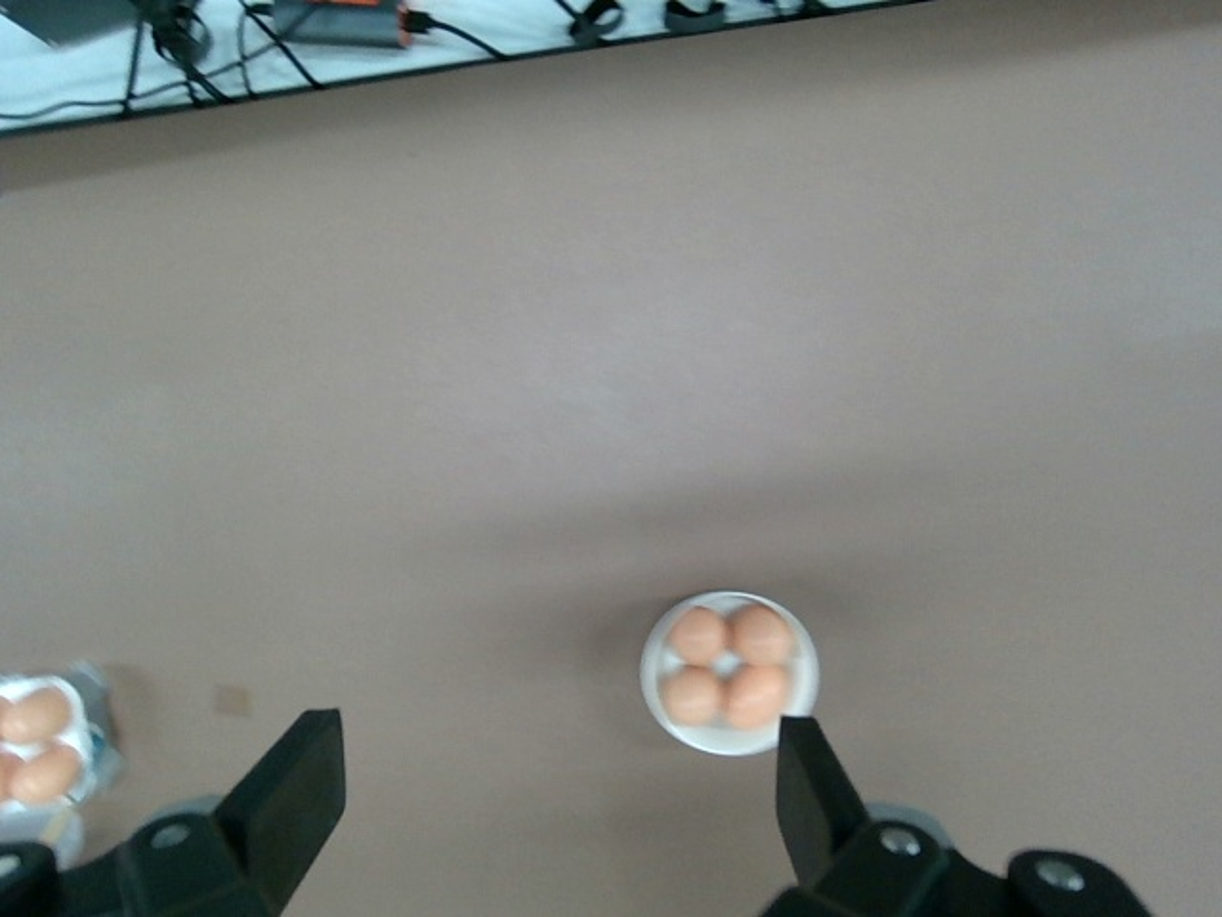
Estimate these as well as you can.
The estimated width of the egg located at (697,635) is 4.0 centimeters.
